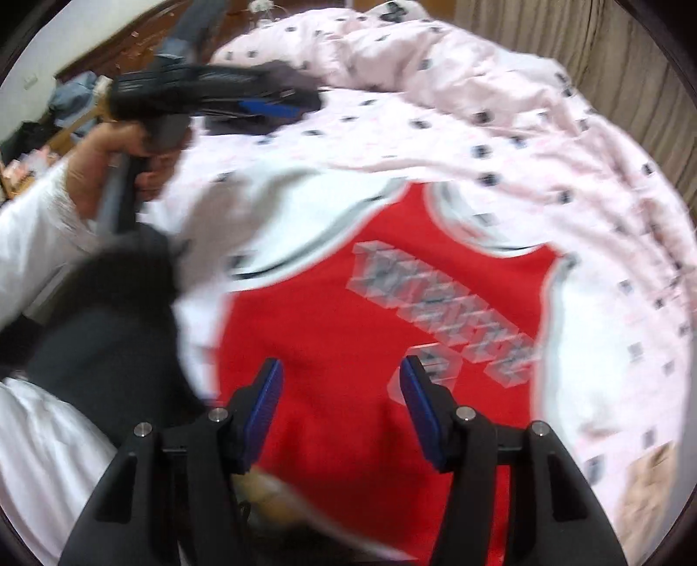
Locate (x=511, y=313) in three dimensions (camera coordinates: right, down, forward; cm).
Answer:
(14.9, 1.8, 20.1)

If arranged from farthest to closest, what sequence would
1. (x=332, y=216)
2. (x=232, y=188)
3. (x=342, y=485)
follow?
(x=232, y=188)
(x=332, y=216)
(x=342, y=485)

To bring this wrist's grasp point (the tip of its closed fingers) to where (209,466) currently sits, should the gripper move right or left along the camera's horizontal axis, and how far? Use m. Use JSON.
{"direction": "left", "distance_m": 0.036}

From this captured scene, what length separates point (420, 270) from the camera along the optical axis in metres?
0.220

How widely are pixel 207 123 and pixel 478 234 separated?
0.494m

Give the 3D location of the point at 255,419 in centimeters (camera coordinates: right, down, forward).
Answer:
(-2.9, 4.2, 7.9)

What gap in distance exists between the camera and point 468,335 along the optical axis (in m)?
0.192

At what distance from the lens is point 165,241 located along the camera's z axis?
269 millimetres

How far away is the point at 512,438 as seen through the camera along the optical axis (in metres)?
0.066

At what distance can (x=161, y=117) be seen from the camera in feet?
0.459

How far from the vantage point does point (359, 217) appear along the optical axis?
247mm

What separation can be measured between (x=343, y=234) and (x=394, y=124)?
1.036 feet

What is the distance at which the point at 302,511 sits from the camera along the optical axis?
0.442ft

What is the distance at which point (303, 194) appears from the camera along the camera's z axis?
0.875ft

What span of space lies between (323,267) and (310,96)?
0.483 ft

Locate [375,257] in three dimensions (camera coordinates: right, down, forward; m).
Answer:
(0.028, -0.031, 0.224)

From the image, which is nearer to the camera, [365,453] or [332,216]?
[365,453]

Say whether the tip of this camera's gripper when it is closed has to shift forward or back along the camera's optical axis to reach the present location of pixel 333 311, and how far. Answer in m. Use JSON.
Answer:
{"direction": "forward", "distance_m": 0.069}

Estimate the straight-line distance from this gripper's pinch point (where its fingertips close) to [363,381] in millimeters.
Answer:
54

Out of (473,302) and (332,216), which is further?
(332,216)

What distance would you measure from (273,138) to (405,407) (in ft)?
1.291

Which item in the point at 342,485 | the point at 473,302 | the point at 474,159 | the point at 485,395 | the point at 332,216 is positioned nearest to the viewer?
the point at 342,485

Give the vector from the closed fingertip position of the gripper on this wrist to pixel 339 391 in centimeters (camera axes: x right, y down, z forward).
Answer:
(-0.3, 3.0, 4.5)

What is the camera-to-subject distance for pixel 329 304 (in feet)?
0.658

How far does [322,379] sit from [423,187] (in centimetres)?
23.0

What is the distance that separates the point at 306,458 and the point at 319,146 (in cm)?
37.0

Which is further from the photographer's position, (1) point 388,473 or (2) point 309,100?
(2) point 309,100
